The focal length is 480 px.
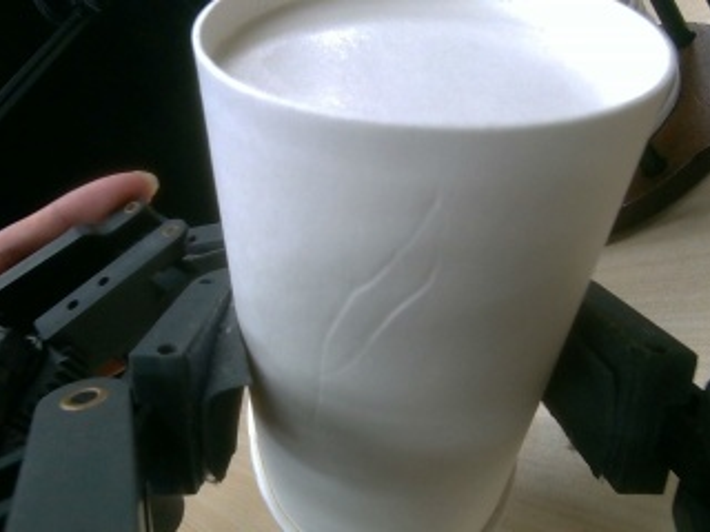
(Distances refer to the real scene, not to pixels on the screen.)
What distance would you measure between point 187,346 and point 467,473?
1.85 inches

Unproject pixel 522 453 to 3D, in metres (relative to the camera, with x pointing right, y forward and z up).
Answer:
(0.054, 0.157, -0.061)

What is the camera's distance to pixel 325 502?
0.079 metres

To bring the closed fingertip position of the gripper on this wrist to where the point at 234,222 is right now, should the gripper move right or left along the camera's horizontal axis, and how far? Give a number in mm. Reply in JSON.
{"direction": "left", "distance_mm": 21}

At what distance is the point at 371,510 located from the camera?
0.257 ft

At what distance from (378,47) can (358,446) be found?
2.16 inches

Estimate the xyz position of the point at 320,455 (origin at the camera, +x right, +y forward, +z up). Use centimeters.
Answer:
(-0.5, 7.3, -2.9)

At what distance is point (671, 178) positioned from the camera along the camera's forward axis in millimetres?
163

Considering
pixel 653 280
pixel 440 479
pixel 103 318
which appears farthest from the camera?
pixel 653 280

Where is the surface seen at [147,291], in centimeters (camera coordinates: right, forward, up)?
(-6.0, 13.8, -0.7)

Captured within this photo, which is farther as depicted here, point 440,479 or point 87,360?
point 87,360

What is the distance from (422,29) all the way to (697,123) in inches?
5.79

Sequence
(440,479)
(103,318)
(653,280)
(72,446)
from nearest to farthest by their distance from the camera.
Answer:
1. (72,446)
2. (440,479)
3. (103,318)
4. (653,280)

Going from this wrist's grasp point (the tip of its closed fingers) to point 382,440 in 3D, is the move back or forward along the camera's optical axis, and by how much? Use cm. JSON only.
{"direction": "back", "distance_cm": 4.5}

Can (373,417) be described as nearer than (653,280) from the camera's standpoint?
Yes

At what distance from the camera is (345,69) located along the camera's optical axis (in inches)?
2.36

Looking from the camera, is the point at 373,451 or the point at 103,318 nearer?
the point at 373,451

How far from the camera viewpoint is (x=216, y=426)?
0.226 ft

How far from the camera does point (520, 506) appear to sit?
0.487 ft

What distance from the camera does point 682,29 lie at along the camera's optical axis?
185 mm

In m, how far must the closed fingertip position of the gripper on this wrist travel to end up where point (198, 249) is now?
0.064

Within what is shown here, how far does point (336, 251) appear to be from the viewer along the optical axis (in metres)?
0.052

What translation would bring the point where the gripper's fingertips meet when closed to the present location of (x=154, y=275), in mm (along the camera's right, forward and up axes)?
(-64, 25, 4)

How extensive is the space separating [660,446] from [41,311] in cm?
15.5

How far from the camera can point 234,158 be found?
53 millimetres

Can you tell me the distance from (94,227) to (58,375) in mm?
47

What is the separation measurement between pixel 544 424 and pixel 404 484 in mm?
102
